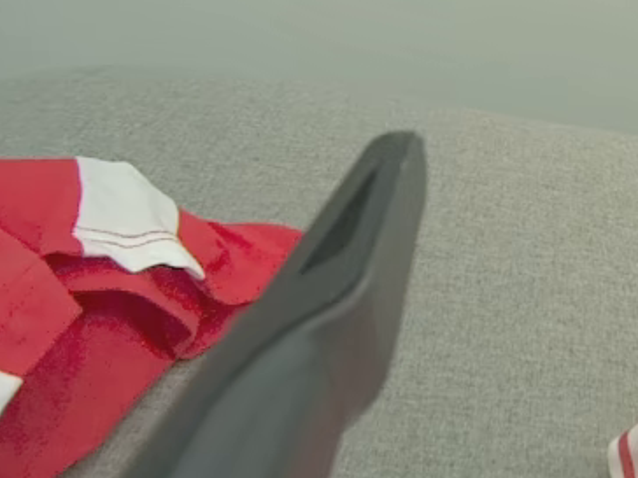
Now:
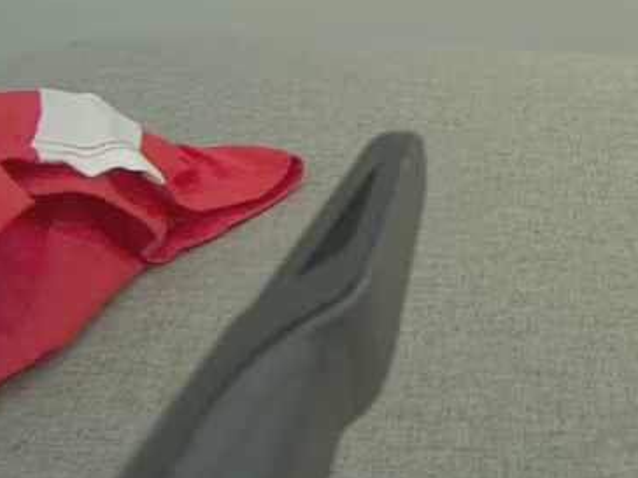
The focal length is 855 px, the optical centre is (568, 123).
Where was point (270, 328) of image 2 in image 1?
on the gripper
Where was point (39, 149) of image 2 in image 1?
[82, 239]
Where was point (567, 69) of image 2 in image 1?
[595, 157]
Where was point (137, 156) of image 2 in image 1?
[177, 246]
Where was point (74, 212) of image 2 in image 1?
[111, 307]
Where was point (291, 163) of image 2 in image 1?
hidden
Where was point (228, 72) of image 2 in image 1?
[253, 128]
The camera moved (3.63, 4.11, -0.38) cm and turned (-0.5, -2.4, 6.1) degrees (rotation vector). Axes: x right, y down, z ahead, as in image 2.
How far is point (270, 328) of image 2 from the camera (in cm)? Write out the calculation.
Match in image 1: it moves with the camera, so can't triangulate
Depth by eye ≈ 7.5 cm
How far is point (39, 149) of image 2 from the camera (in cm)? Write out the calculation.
Match in image 1: (82, 239)
Lens distortion: too large to triangulate
Depth by eye ≈ 27.6 cm
